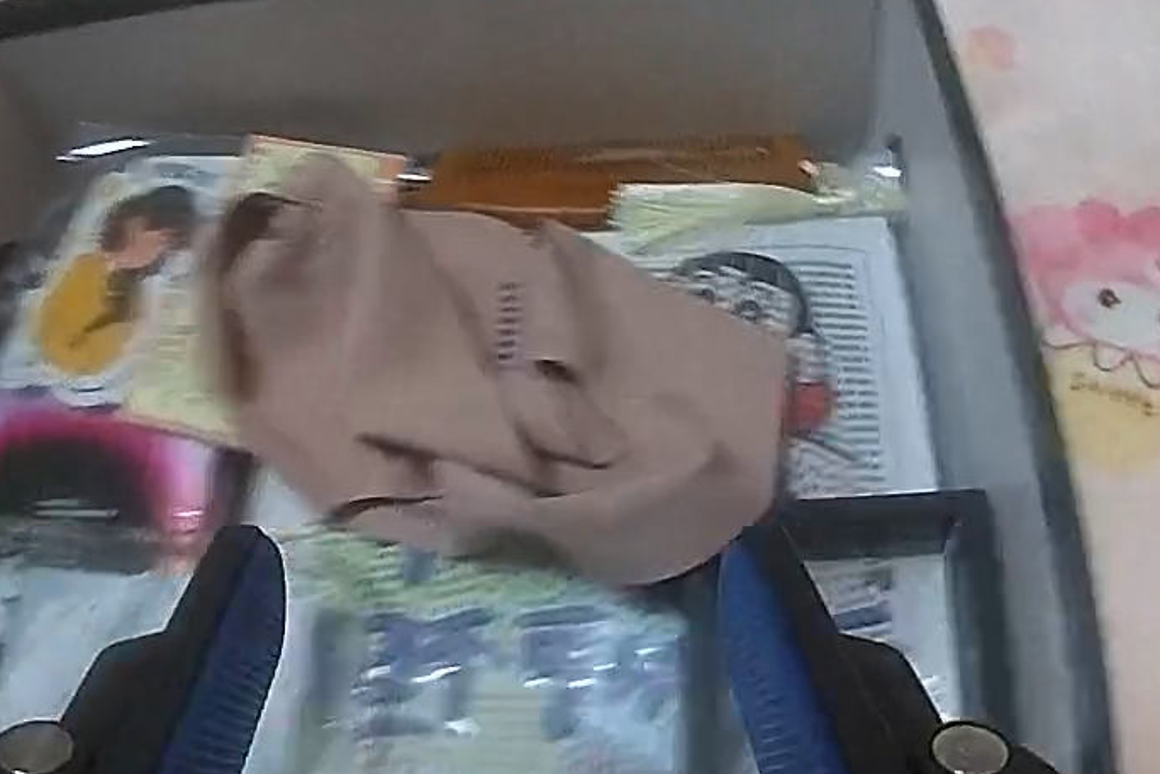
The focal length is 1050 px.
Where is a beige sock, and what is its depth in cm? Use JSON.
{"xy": [513, 389], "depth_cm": 23.7}
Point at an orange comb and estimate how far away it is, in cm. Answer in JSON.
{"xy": [613, 173], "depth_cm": 31.8}
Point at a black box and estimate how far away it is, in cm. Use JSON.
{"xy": [1003, 302], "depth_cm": 19.0}
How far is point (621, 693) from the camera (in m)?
0.214
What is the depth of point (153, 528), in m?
0.252
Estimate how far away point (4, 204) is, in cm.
33.1
